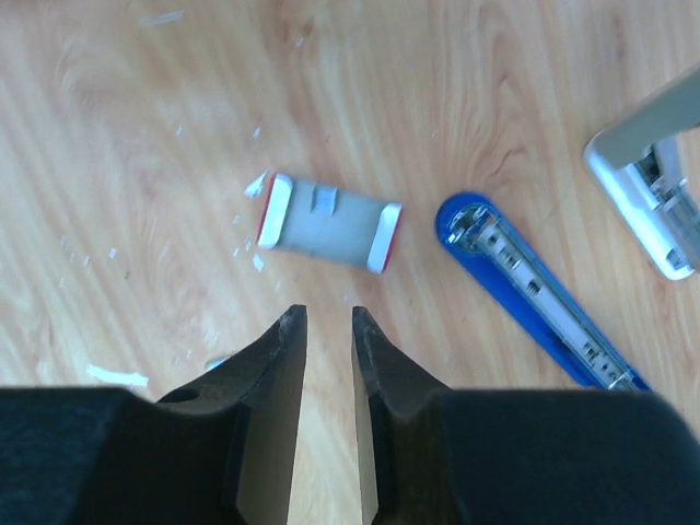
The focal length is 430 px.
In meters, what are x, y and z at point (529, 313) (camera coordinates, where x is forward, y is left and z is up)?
(0.251, -0.109, -0.032)

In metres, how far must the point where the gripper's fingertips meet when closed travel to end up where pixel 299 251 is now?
0.097

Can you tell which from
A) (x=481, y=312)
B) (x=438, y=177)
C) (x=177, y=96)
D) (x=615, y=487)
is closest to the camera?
(x=615, y=487)

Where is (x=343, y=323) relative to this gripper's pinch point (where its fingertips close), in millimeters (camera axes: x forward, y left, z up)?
(105, -5, -18)

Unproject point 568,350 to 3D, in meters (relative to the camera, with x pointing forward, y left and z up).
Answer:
(0.253, -0.133, -0.054)

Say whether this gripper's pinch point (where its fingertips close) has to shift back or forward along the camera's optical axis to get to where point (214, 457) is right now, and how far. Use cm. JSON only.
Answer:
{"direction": "back", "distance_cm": 9.2}

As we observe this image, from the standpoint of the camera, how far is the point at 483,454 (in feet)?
0.104

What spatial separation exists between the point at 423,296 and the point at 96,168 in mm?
194

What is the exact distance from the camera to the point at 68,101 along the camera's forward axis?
0.702ft

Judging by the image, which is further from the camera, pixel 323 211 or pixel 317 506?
pixel 317 506

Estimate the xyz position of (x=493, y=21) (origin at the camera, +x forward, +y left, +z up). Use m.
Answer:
(0.226, -0.079, 0.128)

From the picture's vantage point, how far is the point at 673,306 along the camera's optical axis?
0.273 metres

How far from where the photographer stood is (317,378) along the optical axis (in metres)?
0.260

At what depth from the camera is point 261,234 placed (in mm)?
227

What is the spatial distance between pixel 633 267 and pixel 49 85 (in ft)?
1.135

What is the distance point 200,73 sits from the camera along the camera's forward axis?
0.714 feet

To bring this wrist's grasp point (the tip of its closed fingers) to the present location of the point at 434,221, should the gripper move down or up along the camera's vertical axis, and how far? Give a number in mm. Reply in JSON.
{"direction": "up", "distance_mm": 42}

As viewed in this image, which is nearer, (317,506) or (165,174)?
(165,174)

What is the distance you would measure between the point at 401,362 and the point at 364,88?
0.176 meters

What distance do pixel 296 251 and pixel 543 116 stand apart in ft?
0.520

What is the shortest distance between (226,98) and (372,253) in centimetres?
11.2

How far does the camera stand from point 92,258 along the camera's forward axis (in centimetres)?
23.1

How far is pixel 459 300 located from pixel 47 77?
0.251 m

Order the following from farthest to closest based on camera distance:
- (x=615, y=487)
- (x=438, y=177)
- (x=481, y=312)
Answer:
(x=481, y=312)
(x=438, y=177)
(x=615, y=487)

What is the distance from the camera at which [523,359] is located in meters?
0.271

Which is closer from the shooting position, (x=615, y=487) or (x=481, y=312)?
(x=615, y=487)

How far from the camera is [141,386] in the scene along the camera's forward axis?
0.818 ft
